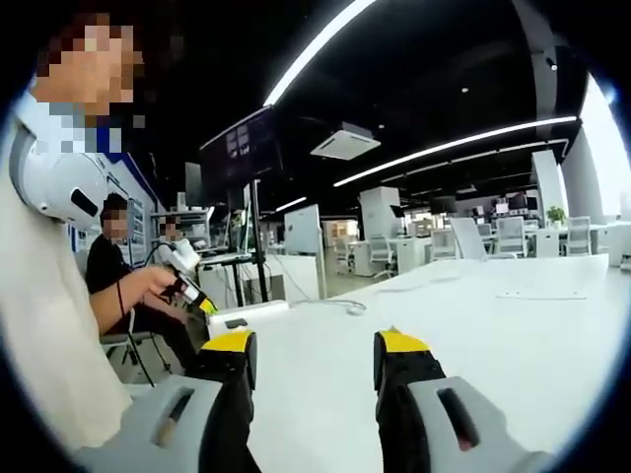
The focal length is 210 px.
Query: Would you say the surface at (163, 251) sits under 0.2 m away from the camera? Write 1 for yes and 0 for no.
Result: 0
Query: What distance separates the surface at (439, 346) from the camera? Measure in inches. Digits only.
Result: 10.0
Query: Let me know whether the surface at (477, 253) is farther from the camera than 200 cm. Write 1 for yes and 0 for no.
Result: 0
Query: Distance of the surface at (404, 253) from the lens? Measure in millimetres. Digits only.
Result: 3537
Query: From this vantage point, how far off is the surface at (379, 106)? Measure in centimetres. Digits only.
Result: 258.1
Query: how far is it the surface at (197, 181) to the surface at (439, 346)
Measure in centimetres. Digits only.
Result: 160.3
